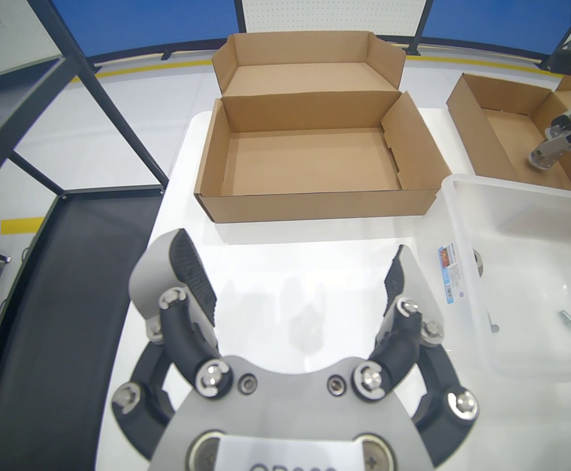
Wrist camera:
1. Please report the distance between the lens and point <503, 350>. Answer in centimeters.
Point <503, 350> sits about 22.8 centimeters away.
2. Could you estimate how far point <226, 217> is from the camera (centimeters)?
The depth is 29.3 centimeters.
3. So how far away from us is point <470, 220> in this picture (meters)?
I'd estimate 0.276 meters.
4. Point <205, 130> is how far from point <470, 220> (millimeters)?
Roughly 457 millimeters in a straight line.
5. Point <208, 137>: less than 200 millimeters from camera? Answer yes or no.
No.
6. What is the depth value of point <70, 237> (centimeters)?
It's about 46.8 centimeters away.
